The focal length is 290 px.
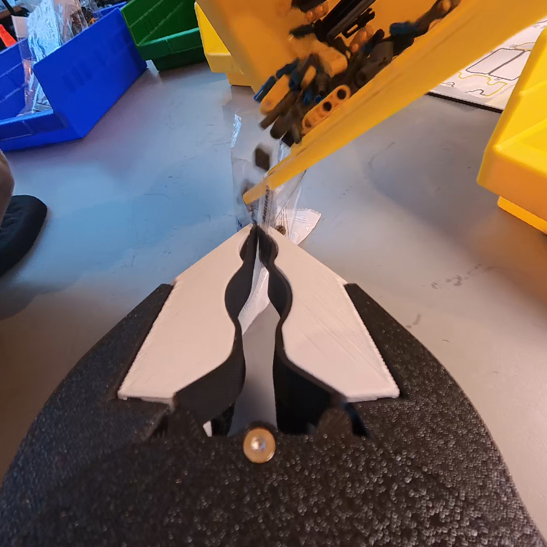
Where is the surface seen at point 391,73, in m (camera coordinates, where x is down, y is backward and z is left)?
(-0.050, -0.072, -0.030)

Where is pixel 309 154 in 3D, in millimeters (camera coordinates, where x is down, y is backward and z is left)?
(-45, -108, -14)

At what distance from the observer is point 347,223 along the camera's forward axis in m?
0.224

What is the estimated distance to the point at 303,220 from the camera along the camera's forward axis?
0.231m

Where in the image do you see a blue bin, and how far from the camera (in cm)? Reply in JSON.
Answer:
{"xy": [65, 88], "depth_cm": 39.1}

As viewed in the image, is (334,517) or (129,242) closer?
(334,517)

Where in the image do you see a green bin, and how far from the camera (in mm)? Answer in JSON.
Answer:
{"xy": [163, 24], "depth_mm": 559}

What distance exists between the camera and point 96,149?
0.403 m

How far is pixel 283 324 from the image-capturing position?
8.2 cm

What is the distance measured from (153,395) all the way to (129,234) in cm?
24.9

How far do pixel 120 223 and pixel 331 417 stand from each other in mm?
292

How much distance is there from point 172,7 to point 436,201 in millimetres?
721

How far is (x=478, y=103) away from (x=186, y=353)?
0.329 metres

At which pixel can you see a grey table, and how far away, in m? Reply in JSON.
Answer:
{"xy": [140, 190], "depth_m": 0.315}

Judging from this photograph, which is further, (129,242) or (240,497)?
(129,242)

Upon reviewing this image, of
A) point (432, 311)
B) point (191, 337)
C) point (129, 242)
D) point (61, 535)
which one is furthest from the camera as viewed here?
point (129, 242)

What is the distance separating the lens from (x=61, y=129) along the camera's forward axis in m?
0.412

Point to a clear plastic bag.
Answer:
[276, 186]

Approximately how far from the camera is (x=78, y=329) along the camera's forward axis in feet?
0.730

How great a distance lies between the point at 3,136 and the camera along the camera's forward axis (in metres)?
0.433

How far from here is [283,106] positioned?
5.23 inches
